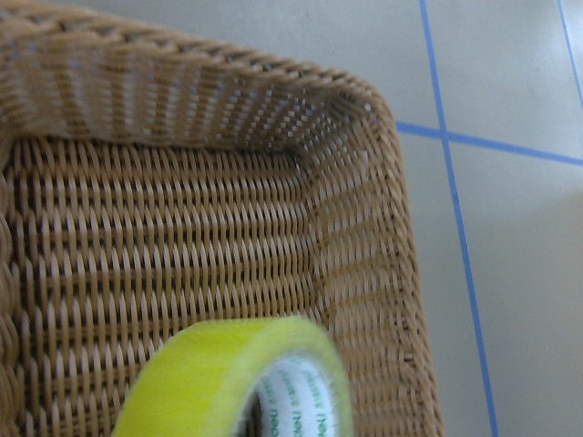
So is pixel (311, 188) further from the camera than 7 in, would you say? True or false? True.
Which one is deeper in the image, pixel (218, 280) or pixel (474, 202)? pixel (474, 202)
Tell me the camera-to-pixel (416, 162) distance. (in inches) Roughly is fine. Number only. 16
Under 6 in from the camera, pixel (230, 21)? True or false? False.
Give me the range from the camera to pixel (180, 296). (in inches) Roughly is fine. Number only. 9
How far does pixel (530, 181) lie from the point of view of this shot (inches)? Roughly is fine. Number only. 20
